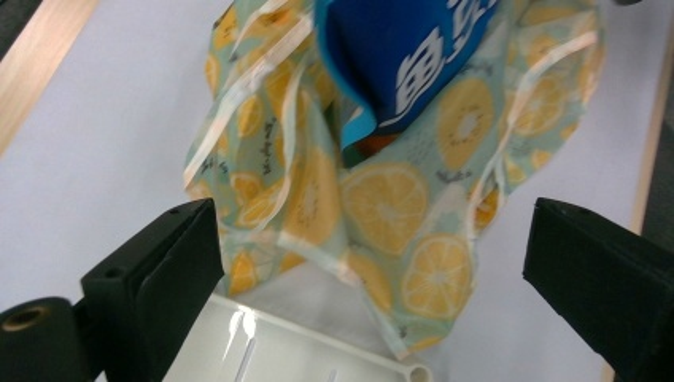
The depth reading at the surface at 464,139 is 18.6 centimetres.
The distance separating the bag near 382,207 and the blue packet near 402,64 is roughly 7.8 centimetres.
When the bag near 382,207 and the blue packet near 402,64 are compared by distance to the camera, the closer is the blue packet.
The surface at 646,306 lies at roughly 6.0 centimetres from the camera.
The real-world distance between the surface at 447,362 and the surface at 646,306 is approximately 21.9 centimetres.
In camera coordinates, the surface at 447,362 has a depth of 25.1 centimetres.
